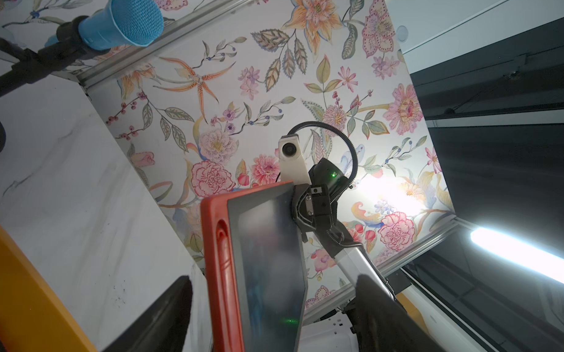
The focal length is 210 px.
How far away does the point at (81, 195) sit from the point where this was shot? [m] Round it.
Its depth is about 0.37 m.

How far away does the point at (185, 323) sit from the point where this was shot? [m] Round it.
Its depth is about 0.09 m.

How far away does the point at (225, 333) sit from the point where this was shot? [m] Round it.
Its depth is about 0.08 m.

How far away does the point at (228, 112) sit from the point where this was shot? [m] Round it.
Its depth is about 0.67 m.

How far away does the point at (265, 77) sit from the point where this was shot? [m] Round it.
Its depth is about 0.67 m.

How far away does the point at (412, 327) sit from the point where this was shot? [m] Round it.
Its depth is about 0.07 m.

